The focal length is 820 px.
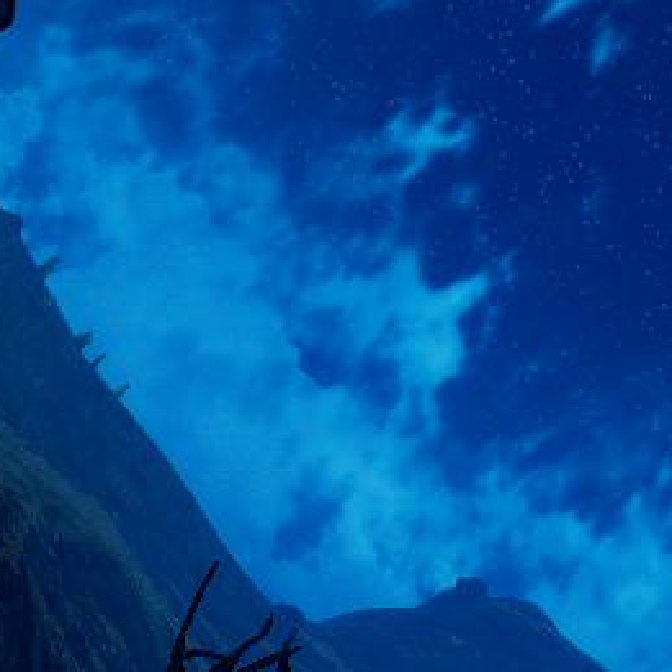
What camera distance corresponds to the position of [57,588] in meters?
44.6

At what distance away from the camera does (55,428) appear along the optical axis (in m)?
79.8

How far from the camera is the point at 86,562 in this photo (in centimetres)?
5249

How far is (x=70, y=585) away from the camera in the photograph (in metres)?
48.8

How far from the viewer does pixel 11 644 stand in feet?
92.6

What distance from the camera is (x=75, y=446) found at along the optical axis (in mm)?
81665

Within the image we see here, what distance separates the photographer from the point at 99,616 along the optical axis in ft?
163

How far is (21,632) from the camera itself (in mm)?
29743
